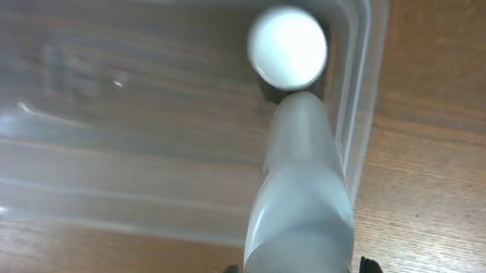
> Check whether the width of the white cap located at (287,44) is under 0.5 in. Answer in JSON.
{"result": false}
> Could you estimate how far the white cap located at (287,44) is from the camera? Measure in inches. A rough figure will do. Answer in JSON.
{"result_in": 5}
